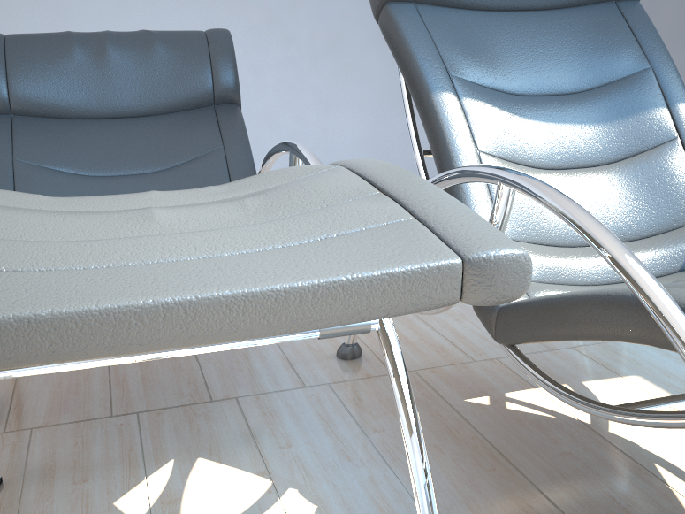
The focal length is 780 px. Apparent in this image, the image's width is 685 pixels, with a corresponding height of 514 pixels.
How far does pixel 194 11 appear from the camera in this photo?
398cm

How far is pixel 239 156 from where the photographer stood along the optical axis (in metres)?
2.08

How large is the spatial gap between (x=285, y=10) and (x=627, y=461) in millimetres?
3125

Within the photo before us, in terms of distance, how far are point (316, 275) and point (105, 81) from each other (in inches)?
69.9

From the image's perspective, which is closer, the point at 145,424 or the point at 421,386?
the point at 145,424

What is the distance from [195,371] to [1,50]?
105 cm

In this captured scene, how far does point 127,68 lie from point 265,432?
112 centimetres

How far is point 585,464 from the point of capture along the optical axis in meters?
1.68

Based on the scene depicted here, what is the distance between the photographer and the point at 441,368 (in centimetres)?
220

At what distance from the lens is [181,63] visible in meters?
2.29

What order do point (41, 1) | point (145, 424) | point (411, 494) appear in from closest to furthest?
point (411, 494)
point (145, 424)
point (41, 1)

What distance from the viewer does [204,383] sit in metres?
2.15

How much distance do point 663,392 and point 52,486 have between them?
1.48 m

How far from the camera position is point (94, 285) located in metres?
0.65

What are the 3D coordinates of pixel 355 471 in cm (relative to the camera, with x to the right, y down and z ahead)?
(3, 45, 168)

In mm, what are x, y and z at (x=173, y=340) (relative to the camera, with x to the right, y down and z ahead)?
(-134, 66, 621)

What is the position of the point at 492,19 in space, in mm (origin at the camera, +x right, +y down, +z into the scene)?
(368, -582, 1902)

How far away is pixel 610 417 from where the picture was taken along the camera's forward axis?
3.89 ft

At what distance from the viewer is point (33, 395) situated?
82.5 inches

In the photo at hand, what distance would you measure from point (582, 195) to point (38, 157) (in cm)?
135

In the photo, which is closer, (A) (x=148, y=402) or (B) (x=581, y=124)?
(B) (x=581, y=124)

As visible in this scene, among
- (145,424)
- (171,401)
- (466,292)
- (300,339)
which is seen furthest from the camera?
(171,401)
